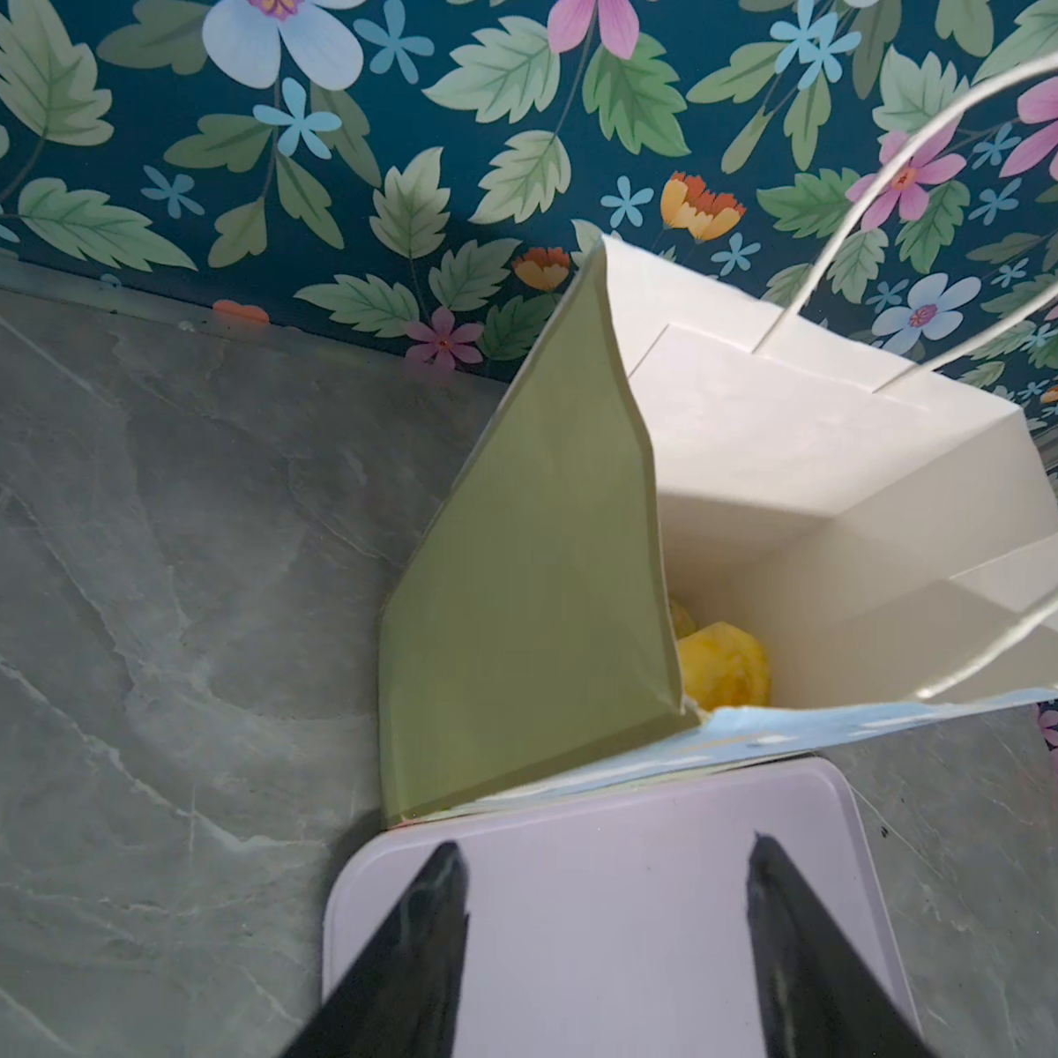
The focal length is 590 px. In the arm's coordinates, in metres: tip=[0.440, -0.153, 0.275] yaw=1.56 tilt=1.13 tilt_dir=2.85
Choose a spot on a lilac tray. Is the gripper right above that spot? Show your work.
Lilac tray: at (607, 960)
Where the gripper would land: (333, 933)
Offset right in the image ≈ 0.149 m
Offset up in the image ≈ -0.011 m
Image right, in the arm's axes = (cos(yaw), sin(yaw)) = (cos(1.56), sin(1.56)) = (0.011, 1.000)
Image up, in the arm's axes = (-sin(yaw), cos(yaw)) = (-1.000, 0.011)
Move = offset right × image right + offset up × image up = 0.149 × (0.011, 1.000) + (-0.011) × (-1.000, 0.011) = (0.013, 0.149) m
Goal = tip + move = (0.440, -0.153) + (0.013, 0.149) = (0.453, -0.004) m
Distance to move = √(0.013² + 0.149²) = 0.150 m
Lined up (within 0.02 m)? 0.150 ≥ 0.02, so no
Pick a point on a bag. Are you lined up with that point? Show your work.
Bag: at (819, 490)
Where the gripper would land: (333, 933)
Offset right in the image ≈ 0.153 m
Offset up in the image ≈ 0.168 m
Image right, in the arm's axes = (cos(yaw), sin(yaw)) = (cos(1.56), sin(1.56)) = (0.011, 1.000)
Image up, in the arm's axes = (-sin(yaw), cos(yaw)) = (-1.000, 0.011)
Move = offset right × image right + offset up × image up = 0.153 × (0.011, 1.000) + 0.168 × (-1.000, 0.011) = (-0.166, 0.155) m
Goal = tip + move = (0.440, -0.153) + (-0.166, 0.155) = (0.274, 0.002) m
Distance to move = √((-0.166)² + 0.155²) = 0.227 m
Lined up (within 0.02 m)? 0.227 ≥ 0.02, so no
